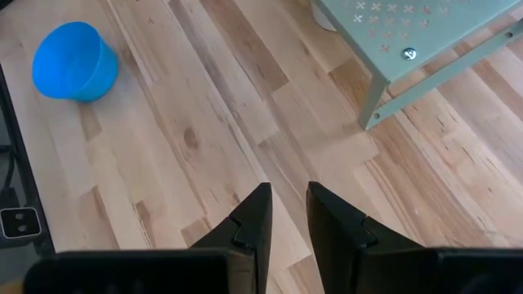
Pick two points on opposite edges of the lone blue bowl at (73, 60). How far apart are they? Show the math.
Physical size ≈ 12.1 cm
Edge pixels: (46, 35), (99, 98)
Size in pixels = √((99 − 46)² + (98 − 35)²) = 82 px
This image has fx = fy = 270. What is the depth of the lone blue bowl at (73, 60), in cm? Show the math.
Depth = focal length × physical size / size in pixels = 270 × 12.1 / 82 = 39.8 cm
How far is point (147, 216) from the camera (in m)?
0.353
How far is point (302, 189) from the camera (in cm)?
31.7
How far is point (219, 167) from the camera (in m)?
0.345
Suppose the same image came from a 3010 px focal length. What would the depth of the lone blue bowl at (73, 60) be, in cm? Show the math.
Depth = focal length × physical size / size in pixels = 3010 × 12.1 / 82 = 444.2 cm
